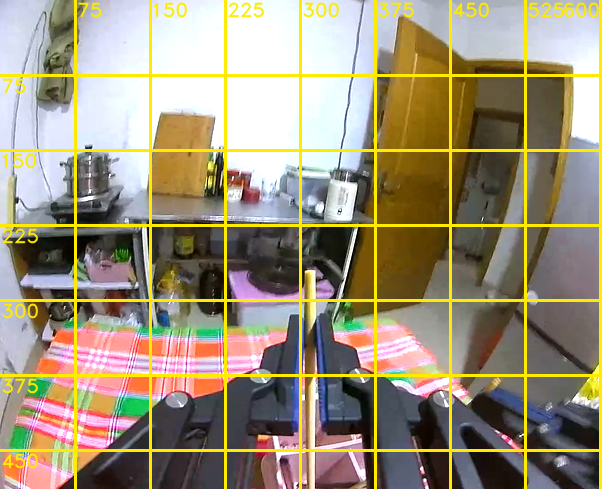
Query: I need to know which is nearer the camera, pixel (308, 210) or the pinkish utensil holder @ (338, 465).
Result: the pinkish utensil holder @ (338, 465)
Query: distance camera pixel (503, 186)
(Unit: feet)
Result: 9.7 feet
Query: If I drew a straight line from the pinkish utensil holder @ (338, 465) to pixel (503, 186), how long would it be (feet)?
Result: 13.2 feet
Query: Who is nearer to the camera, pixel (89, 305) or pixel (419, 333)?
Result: pixel (89, 305)
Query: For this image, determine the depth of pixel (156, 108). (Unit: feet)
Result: 3.8 feet
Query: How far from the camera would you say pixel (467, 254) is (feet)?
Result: 11.2 feet
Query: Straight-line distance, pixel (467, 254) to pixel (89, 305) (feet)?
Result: 13.9 feet
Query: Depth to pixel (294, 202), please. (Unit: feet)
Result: 4.8 feet
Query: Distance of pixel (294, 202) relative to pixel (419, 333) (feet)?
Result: 4.0 feet
